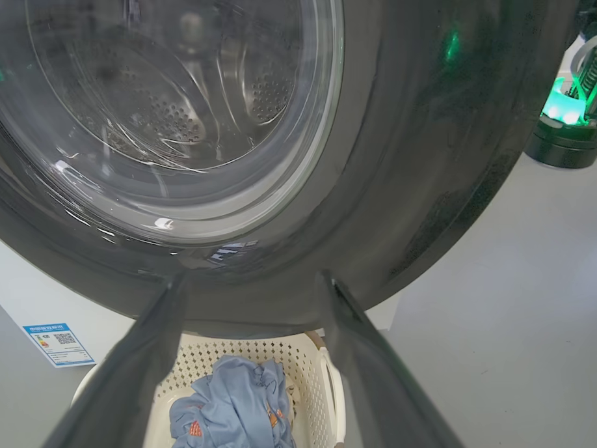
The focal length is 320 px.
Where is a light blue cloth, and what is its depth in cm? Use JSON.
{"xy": [235, 402], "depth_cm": 35.2}
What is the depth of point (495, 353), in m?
0.514
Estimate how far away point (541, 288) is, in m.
0.613
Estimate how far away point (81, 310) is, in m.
0.441
